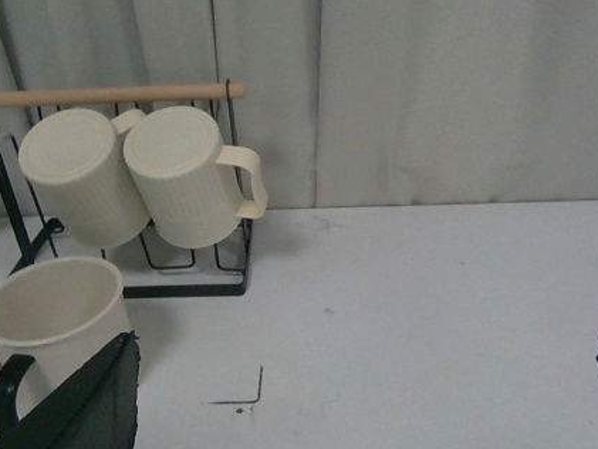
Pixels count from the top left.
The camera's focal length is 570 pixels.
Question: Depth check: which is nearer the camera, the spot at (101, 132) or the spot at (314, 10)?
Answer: spot at (101, 132)

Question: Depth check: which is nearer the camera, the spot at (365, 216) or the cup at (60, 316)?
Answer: cup at (60, 316)

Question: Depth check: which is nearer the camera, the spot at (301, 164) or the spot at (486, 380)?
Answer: spot at (486, 380)

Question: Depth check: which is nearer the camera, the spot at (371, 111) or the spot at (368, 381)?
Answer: spot at (368, 381)

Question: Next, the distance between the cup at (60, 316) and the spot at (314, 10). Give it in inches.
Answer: 13.3

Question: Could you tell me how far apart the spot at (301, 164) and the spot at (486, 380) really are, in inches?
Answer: 11.3

